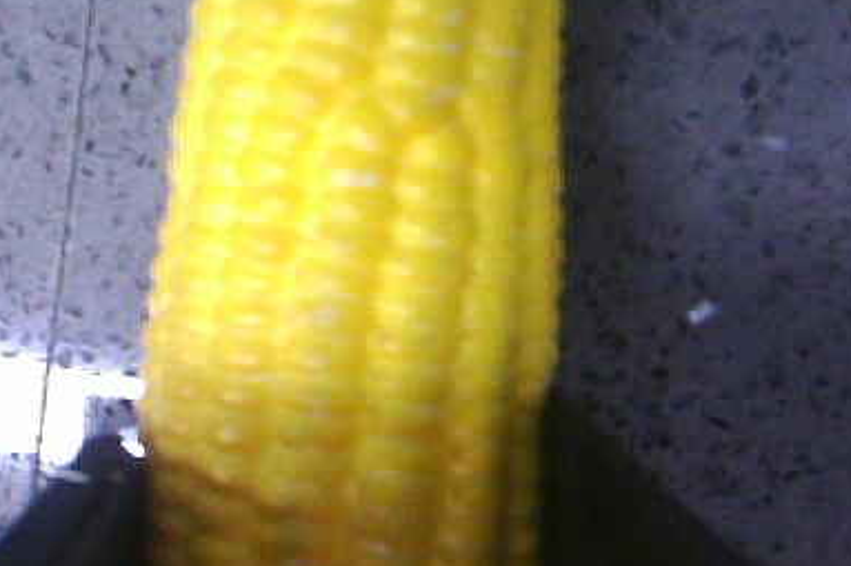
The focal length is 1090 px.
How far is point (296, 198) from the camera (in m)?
0.11
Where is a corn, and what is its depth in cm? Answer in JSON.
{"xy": [354, 307], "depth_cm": 10.6}
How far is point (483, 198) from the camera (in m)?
0.11
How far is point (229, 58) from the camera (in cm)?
11.4
